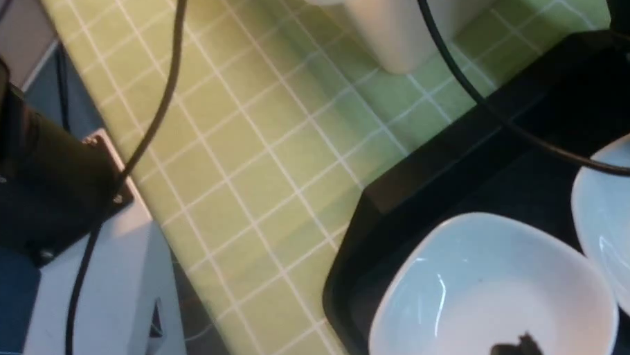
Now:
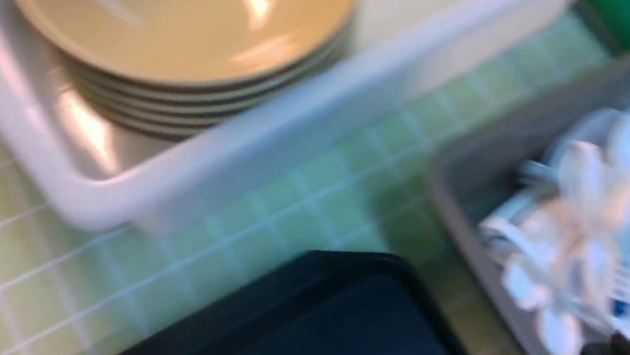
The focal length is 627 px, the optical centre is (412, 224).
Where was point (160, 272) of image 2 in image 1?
[403, 102]
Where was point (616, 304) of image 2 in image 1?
out of view
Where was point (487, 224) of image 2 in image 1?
out of view
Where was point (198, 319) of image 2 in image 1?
[448, 126]
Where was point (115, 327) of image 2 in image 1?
[369, 160]
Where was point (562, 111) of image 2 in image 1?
out of view
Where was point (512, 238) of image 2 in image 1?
out of view
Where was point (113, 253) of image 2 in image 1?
[355, 93]
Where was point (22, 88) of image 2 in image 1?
out of view
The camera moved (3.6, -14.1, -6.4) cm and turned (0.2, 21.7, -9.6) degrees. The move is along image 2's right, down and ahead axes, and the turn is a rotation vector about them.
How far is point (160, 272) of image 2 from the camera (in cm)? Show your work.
Match in image 1: (403, 102)
Lens distortion: small
Without the rotation = (403, 102) rotated by (-0.2, -21.7, 9.6) degrees = (176, 74)
Shift in y = 74 - 272 = -198 px
Pixels from centre = 74 - 224 = -150 px
Depth = (focal length · move down - pixels from centre · move ahead) / shift = (627 · (-14.1) - (-150) · (-6.4)) / (-198) = (-8840.7 - 960) / (-198) = -9800.7 / (-198) = 49.5 cm
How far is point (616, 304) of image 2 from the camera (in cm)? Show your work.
Match in image 1: out of view, so can't triangulate
Estimated depth ≈ 47.3 cm
